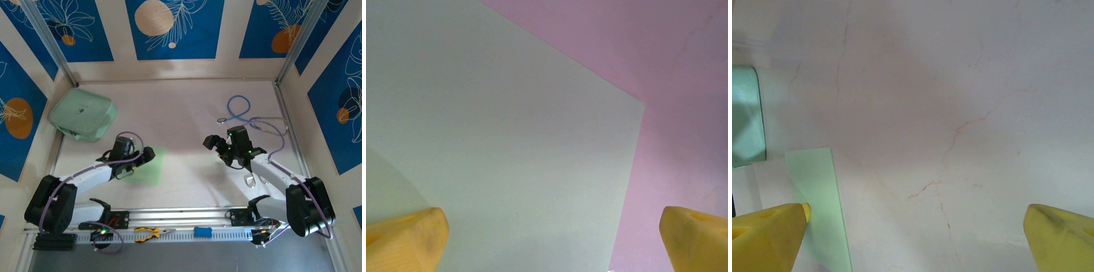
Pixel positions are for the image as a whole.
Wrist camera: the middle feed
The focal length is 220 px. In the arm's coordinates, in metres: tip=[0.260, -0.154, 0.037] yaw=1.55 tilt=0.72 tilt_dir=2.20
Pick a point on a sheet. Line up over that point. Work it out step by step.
Sheet: pixel (508, 141)
Where the gripper would land: (523, 203)
Error right in the picture ≈ -0.008 m
Error up in the picture ≈ 0.032 m
Picture right, in the arm's axes = (cos(yaw), sin(yaw)) = (cos(1.55), sin(1.55)) = (0.021, 1.000)
Picture up, in the arm's axes = (-sin(yaw), cos(yaw)) = (-1.000, 0.021)
Move = error right × picture right + error up × picture up = -0.008 × (0.021, 1.000) + 0.032 × (-1.000, 0.021) = (-0.032, -0.007) m
New position = tip + move = (0.260, -0.154) + (-0.032, -0.007) = (0.228, -0.161) m
Distance to move = √((-0.032)² + (-0.007)²) = 0.033 m
Already lined up (within 0.02 m)? 0.033 ≥ 0.02, so no
